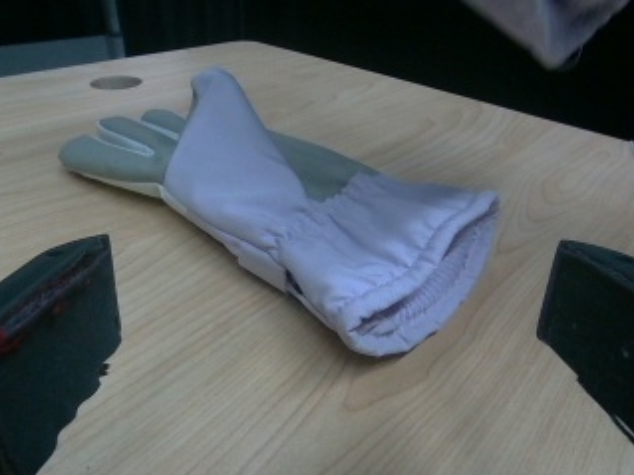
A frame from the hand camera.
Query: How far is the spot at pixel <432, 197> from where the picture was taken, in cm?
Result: About 19.4 centimetres
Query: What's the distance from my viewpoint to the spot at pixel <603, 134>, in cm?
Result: About 38.7 centimetres
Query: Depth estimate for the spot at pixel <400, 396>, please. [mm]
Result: About 154 millimetres
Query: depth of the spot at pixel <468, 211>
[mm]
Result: About 182 millimetres
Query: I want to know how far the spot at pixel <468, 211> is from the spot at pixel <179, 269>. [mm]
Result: About 130 millimetres
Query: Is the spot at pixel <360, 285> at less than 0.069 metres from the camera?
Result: No
